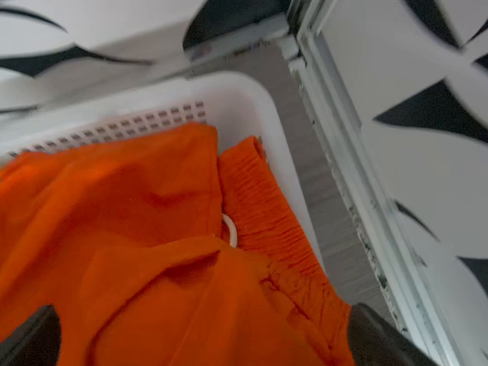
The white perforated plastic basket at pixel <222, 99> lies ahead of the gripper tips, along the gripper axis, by 17.5 centimetres.
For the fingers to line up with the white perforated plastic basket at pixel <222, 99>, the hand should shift 1.6 centimetres right.
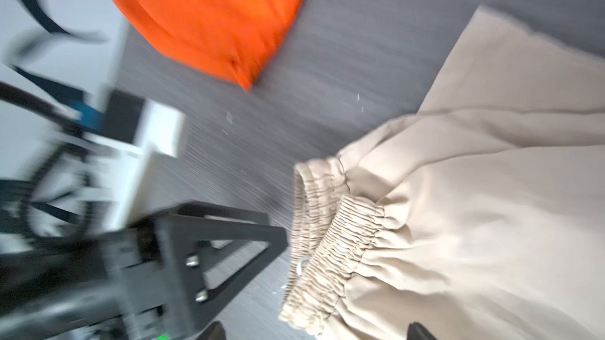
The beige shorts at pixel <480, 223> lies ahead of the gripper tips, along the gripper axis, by 8.7 centimetres.
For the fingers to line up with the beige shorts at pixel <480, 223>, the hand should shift 12.5 centimetres right.
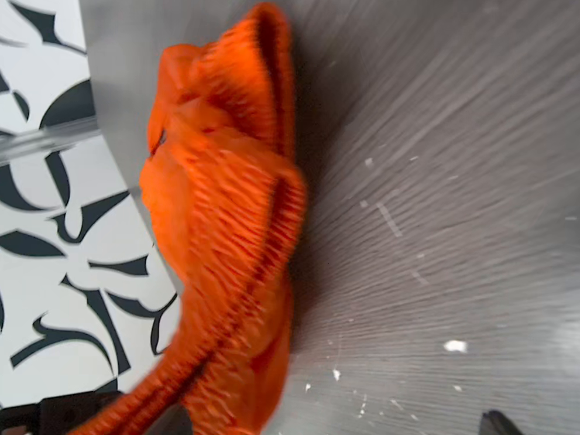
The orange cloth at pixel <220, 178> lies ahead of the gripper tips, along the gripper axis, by 8.7 centimetres.
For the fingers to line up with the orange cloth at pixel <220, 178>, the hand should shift 4.5 centimetres left.
